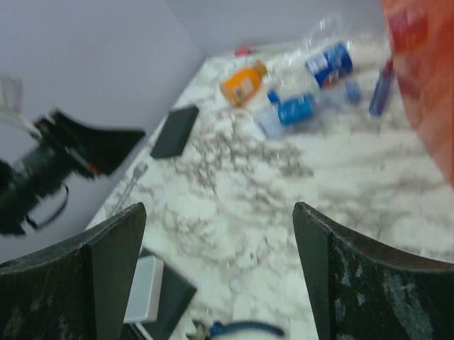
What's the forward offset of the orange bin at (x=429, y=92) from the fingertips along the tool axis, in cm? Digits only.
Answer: 18.0
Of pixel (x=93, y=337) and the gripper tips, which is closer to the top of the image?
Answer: the gripper tips
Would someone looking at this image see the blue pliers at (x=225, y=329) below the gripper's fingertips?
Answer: yes
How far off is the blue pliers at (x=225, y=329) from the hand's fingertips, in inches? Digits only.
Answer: 12.6
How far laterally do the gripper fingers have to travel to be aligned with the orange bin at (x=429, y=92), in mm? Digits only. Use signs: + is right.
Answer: +228
